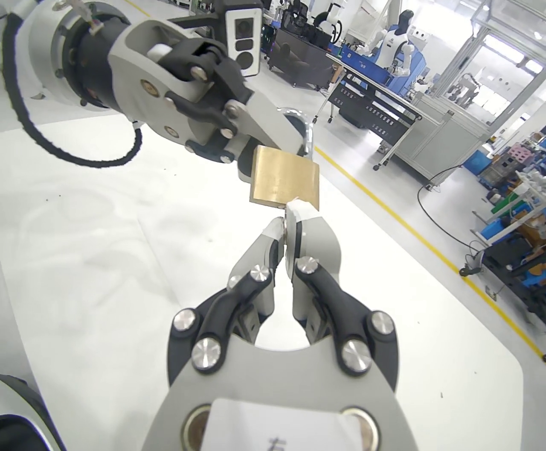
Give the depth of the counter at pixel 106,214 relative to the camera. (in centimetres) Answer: It's 28.5 cm away.
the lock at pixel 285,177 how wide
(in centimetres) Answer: Just about 4.5 cm.
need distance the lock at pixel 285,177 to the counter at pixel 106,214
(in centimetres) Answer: ~30.2 cm
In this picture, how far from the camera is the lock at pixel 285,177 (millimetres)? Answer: I'd say 128 mm.
